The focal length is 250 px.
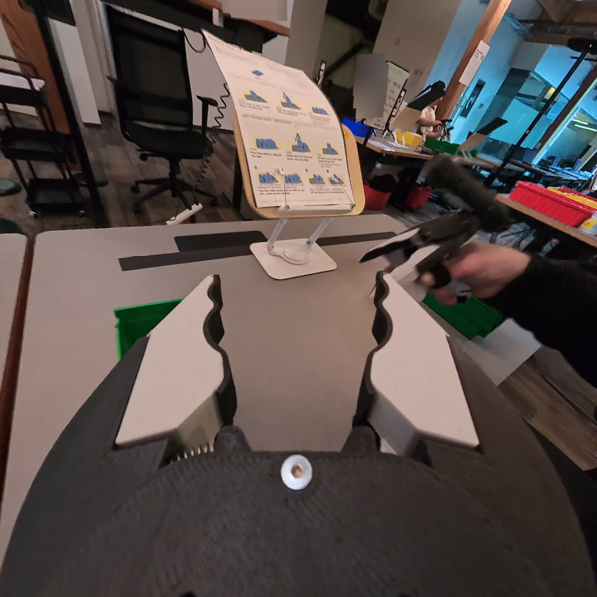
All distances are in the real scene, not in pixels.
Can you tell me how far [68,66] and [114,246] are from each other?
3.508 m

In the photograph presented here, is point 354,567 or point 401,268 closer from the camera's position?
point 354,567

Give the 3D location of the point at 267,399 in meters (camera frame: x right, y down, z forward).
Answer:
(-0.051, 0.164, 0.408)

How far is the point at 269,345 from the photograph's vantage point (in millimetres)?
488

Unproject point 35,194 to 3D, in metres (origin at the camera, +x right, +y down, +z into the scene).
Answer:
(-1.736, -0.687, 1.654)

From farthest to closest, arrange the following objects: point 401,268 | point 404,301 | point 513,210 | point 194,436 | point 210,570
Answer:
point 513,210, point 401,268, point 404,301, point 194,436, point 210,570

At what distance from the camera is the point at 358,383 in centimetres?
47.1

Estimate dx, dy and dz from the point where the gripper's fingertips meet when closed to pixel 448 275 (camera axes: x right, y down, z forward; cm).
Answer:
(18.8, -1.3, 16.1)

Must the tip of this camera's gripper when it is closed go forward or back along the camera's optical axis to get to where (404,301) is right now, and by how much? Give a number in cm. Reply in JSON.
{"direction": "back", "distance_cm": 4.6}

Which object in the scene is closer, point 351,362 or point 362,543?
point 362,543

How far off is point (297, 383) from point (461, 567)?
16.46 inches

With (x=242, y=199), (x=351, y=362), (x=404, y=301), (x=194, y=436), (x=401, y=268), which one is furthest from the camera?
(x=242, y=199)

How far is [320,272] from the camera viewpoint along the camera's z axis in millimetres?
708

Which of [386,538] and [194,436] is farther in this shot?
[194,436]

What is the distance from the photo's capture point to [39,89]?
129.3 cm

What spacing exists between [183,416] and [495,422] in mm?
77

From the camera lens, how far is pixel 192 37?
2.997 m

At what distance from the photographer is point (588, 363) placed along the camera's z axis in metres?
0.291

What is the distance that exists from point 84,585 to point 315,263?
28.10 inches

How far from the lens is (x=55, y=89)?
1.788m

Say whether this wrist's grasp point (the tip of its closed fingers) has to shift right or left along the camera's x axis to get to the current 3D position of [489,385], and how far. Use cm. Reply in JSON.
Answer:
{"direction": "right", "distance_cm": 5.4}

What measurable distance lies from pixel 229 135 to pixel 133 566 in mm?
5147

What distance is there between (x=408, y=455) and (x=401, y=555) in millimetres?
27

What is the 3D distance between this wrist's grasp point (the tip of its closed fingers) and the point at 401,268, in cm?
20.8

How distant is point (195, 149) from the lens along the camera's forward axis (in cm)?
174.6

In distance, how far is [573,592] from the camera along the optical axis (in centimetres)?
3.9

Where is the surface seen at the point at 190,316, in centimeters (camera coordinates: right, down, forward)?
(-4.2, 0.7, 9.7)
